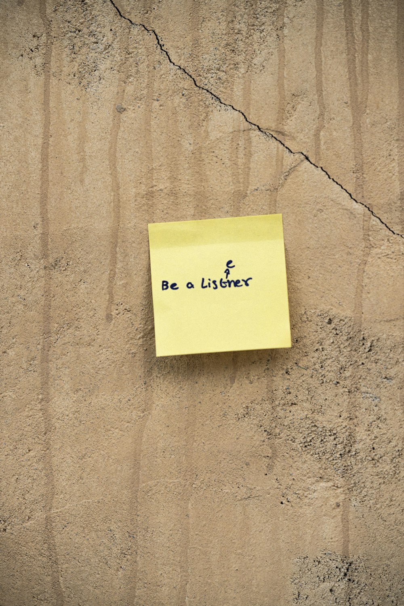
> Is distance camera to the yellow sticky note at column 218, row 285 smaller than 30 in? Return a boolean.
True
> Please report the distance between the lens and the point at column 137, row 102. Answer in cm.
34 cm
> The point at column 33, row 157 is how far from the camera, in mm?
344 mm
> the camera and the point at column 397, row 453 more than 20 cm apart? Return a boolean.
True
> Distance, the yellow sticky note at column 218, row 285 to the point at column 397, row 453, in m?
0.14 m
